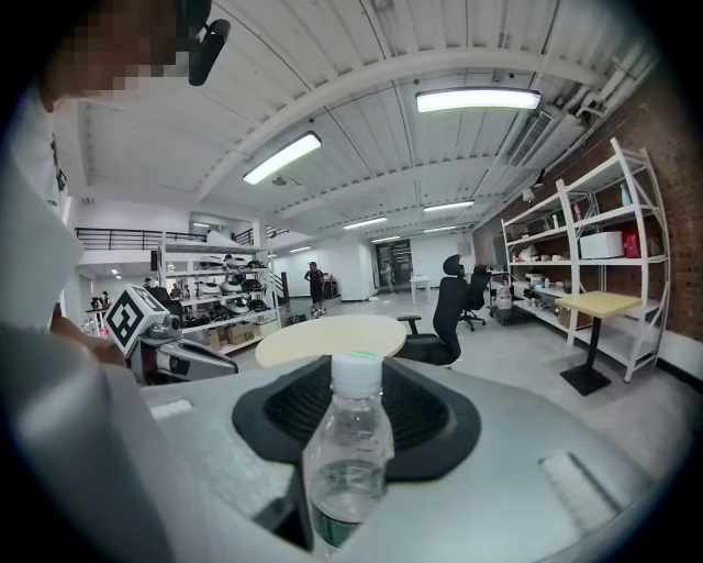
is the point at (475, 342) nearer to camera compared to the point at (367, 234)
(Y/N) Y
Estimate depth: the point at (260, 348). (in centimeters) ~83 cm
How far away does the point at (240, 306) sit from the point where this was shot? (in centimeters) ~239 cm
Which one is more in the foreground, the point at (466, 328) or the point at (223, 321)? the point at (223, 321)
